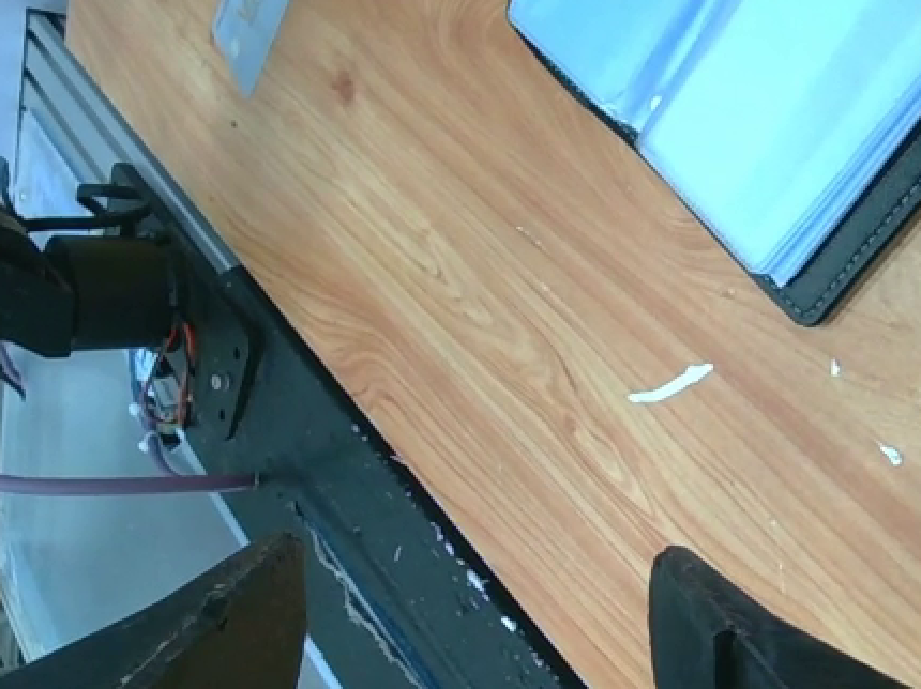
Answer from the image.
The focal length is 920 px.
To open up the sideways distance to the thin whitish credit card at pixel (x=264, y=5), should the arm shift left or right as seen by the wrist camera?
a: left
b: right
b
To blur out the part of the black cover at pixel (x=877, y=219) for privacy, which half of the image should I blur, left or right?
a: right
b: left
a
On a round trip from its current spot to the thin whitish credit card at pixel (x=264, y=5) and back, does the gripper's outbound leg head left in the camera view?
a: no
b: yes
b
